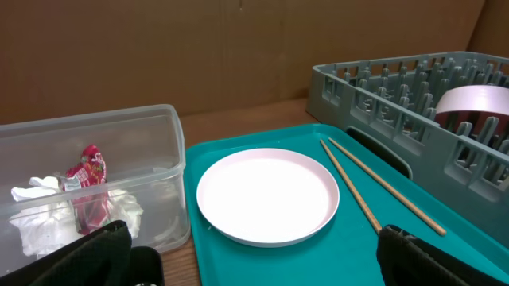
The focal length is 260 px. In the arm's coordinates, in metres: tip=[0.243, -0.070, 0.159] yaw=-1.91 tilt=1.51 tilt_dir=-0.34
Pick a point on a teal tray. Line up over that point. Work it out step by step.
Teal tray: at (332, 259)
Spot straight below the gripper: below the picture
Error right in the picture ≈ 0.082 m
Error up in the picture ≈ 0.112 m
Picture right, in the arm's axes = (cos(yaw), sin(yaw)) = (cos(-1.91), sin(-1.91)) = (-0.333, -0.943)
Picture up, in the arm's axes = (-sin(yaw), cos(yaw)) = (0.943, -0.333)
Move = error right × picture right + error up × picture up = 0.082 × (-0.333, -0.943) + 0.112 × (0.943, -0.333) = (0.078, -0.115) m
New position = tip + move = (0.243, -0.070) + (0.078, -0.115) = (0.321, -0.185) m
Distance to move = √(0.078² + (-0.115)²) = 0.139 m
Lined up already (within 0.02 m)? 0.139 ≥ 0.02, so no
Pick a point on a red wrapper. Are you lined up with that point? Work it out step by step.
Red wrapper: at (85, 175)
Spot straight below the gripper: below the picture
Error right in the picture ≈ -0.220 m
Error up in the picture ≈ 0.200 m
Picture right, in the arm's axes = (cos(yaw), sin(yaw)) = (cos(-1.91), sin(-1.91)) = (-0.333, -0.943)
Picture up, in the arm's axes = (-sin(yaw), cos(yaw)) = (0.943, -0.333)
Move = error right × picture right + error up × picture up = -0.220 × (-0.333, -0.943) + 0.200 × (0.943, -0.333) = (0.262, 0.141) m
New position = tip + move = (0.243, -0.070) + (0.262, 0.141) = (0.505, 0.071) m
Distance to move = √(0.262² + 0.141²) = 0.298 m
Lined up (within 0.02 m)? 0.298 ≥ 0.02, so no
